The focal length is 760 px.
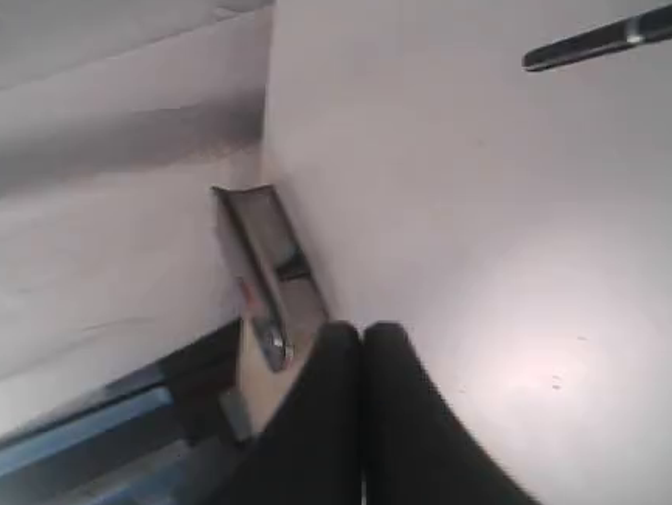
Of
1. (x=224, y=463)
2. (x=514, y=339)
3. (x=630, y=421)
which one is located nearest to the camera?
(x=630, y=421)

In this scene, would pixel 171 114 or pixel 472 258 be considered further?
pixel 171 114

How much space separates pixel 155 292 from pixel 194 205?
34.1 cm

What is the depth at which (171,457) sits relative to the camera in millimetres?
3482

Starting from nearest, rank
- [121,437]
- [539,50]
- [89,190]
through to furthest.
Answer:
[539,50]
[89,190]
[121,437]

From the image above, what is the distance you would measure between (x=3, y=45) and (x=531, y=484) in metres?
0.55

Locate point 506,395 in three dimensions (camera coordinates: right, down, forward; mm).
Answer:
(108, 89, 494)

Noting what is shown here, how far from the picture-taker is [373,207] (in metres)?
0.60

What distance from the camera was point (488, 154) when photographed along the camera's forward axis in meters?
0.40

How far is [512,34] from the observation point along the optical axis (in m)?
0.34

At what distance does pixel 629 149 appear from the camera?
0.972 feet

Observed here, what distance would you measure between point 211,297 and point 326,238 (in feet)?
2.89

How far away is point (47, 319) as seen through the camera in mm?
1317

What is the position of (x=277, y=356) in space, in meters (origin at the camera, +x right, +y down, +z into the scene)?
(-0.070, 0.123, 0.932)

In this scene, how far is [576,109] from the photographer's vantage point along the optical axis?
0.32 m

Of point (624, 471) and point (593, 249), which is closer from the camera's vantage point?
point (593, 249)

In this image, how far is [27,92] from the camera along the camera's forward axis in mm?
734

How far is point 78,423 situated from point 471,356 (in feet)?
8.59

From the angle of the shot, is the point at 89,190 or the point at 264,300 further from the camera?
the point at 89,190

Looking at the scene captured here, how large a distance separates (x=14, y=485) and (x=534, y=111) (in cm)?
299.6

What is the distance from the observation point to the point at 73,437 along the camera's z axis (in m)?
3.03

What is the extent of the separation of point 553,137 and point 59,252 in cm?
90.1

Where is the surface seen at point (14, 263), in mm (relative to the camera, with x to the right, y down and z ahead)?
(-438, 13, 1066)
